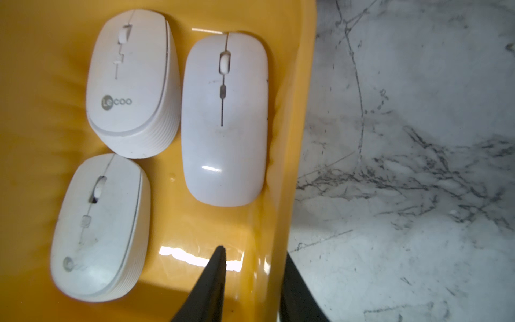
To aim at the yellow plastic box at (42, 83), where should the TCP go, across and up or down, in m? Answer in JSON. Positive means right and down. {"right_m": -0.141, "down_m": -0.075}
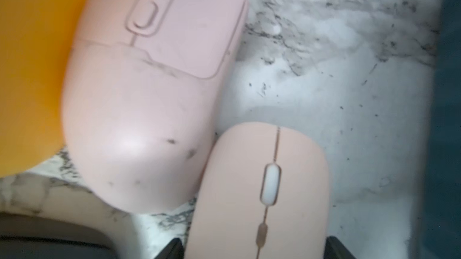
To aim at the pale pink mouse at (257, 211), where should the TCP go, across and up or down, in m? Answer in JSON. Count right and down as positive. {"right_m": -0.001, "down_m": -0.031}
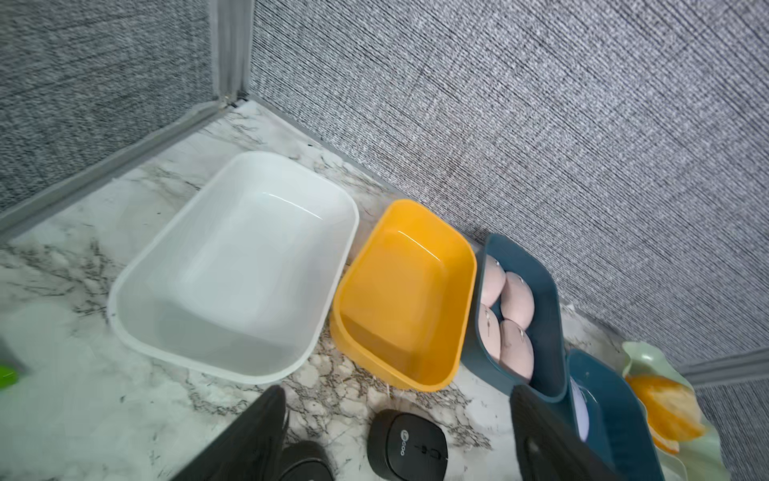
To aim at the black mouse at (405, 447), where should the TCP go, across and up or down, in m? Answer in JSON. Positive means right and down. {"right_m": 0.013, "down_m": 0.202}
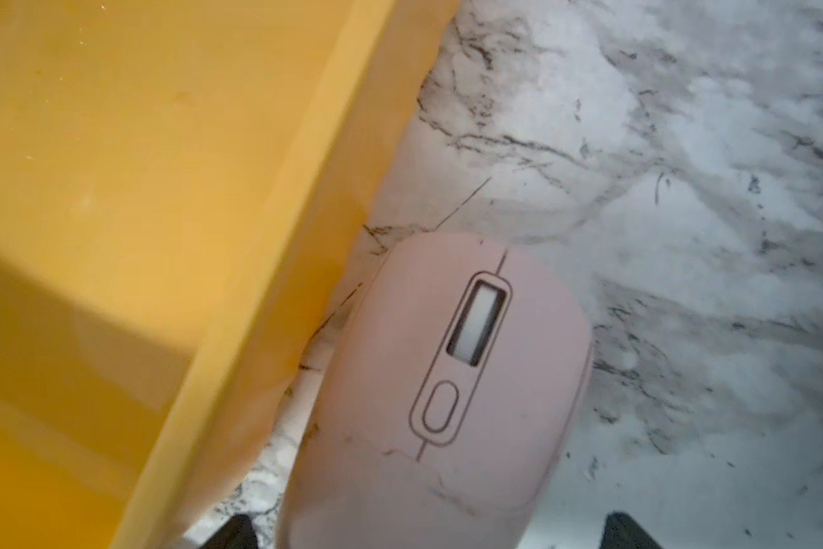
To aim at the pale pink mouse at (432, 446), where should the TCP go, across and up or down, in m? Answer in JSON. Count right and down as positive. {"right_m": -0.001, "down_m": -0.024}
